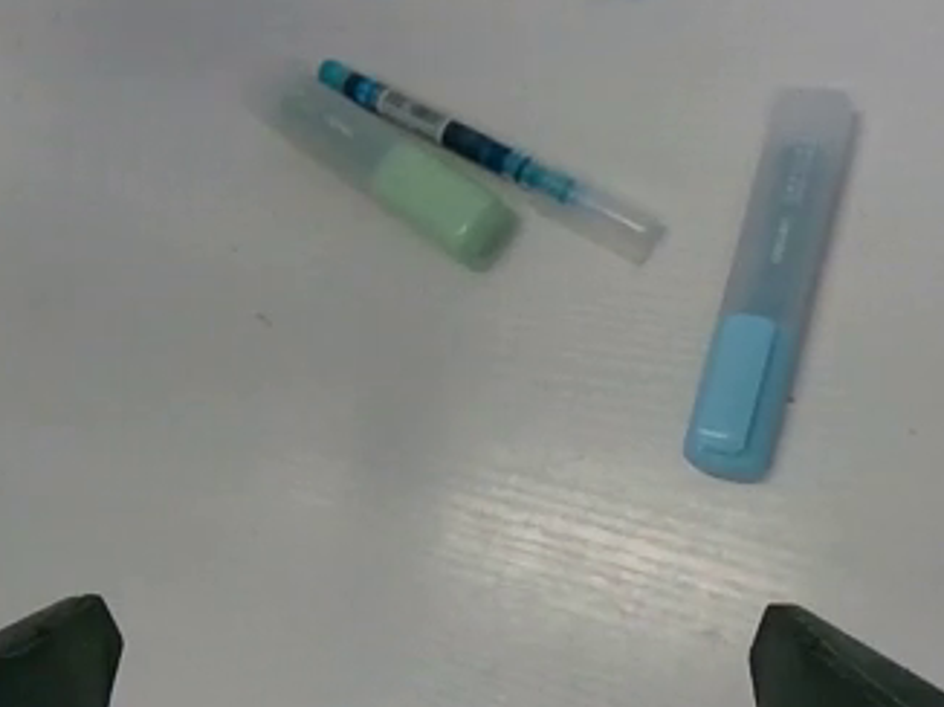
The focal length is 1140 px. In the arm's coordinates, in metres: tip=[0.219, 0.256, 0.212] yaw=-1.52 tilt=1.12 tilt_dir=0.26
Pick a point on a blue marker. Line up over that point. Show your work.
Blue marker: at (577, 204)
Going straight down, the gripper lands at: (716, 689)
Offset right in the picture ≈ -0.037 m
Offset up in the picture ≈ 0.153 m
Picture right, in the arm's axes = (cos(yaw), sin(yaw)) = (cos(-1.52), sin(-1.52)) = (0.051, -0.999)
Picture up, in the arm's axes = (-sin(yaw), cos(yaw)) = (0.999, 0.051)
Move = offset right × picture right + offset up × picture up = -0.037 × (0.051, -0.999) + 0.153 × (0.999, 0.051) = (0.151, 0.045) m
New position = tip + move = (0.219, 0.256) + (0.151, 0.045) = (0.370, 0.301) m
Length of the move = √(0.151² + 0.045²) = 0.158 m
Lined up before the move (within 0.02 m)? 0.158 ≥ 0.02, so no
